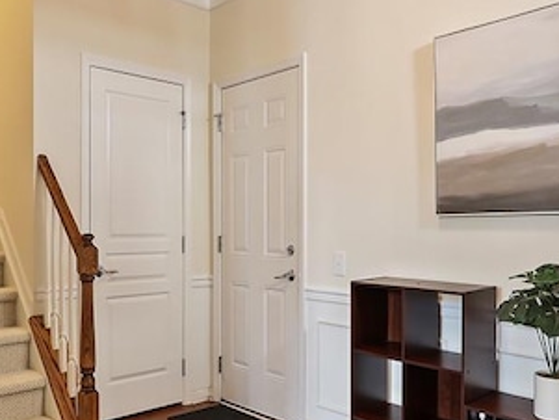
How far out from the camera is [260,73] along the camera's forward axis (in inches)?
142

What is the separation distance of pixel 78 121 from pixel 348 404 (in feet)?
7.32

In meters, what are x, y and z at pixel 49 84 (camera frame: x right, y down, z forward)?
(-1.32, -0.72, 3.33)

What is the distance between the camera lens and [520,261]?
7.77 feet

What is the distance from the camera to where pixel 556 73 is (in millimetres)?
2227

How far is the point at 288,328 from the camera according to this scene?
3384 millimetres

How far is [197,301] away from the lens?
154 inches

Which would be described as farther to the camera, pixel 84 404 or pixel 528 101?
pixel 84 404

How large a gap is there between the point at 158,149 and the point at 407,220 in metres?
1.77

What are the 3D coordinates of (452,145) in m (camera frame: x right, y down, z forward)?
(0.77, -0.28, 2.56)

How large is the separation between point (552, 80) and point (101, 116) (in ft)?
8.21

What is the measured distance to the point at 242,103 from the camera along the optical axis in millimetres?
3760

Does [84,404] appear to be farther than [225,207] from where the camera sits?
No

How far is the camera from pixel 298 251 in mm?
3331

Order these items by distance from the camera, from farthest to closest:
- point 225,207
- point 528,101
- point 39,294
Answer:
point 225,207 > point 39,294 > point 528,101

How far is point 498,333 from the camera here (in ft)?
7.99

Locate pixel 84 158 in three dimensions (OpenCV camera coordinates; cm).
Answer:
(-116, -30, 344)

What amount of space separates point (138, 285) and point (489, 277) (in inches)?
84.6

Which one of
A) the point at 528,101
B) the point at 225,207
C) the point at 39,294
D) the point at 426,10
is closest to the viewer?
the point at 528,101

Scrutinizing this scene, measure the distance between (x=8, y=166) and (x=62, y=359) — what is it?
129 centimetres

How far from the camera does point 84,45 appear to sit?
3.47 m

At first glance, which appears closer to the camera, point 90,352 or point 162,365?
point 90,352

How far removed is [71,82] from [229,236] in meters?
1.36
